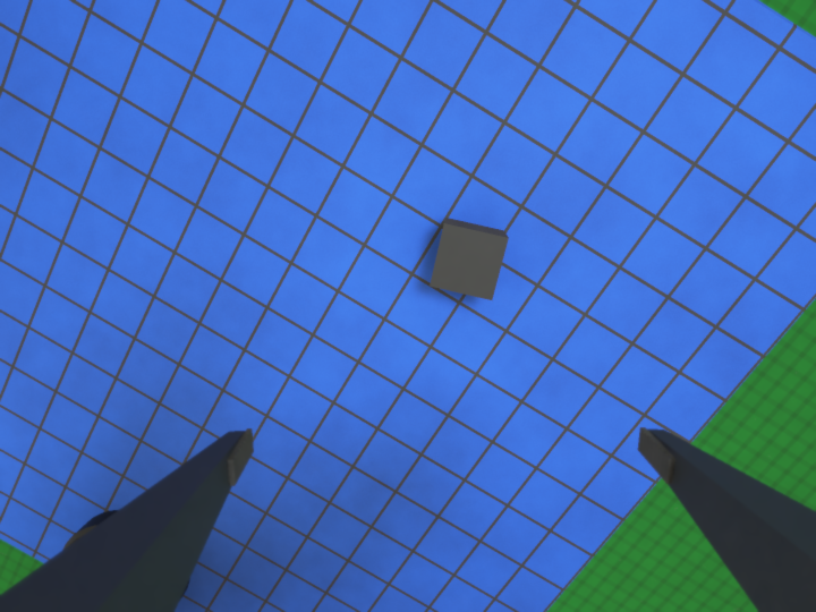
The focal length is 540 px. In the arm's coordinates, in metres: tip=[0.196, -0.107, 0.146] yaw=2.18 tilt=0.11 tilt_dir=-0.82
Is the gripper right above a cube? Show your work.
Cube: pixel (469, 258)
Where the gripper would land: (457, 288)
Gap right in the image ≈ 0.006 m
Gap up in the image ≈ 0.016 m
Image right, in the arm's axes = (cos(yaw), sin(yaw)) = (cos(2.18), sin(2.18)) = (-0.572, 0.820)
Image up, in the arm's axes = (-sin(yaw), cos(yaw)) = (-0.820, -0.572)
Move = gap right · image right + gap up · image up = 0.006 · (-0.572, 0.820) + 0.016 · (-0.820, -0.572) = (-0.017, -0.004) m
Goal = tip + move = (0.196, -0.107) + (-0.017, -0.004) = (0.179, -0.111) m
Length of the move = √((-0.017)² + (-0.004)²) = 0.017 m
Lined up (within 0.02 m)? 0.017 < 0.02, so yes
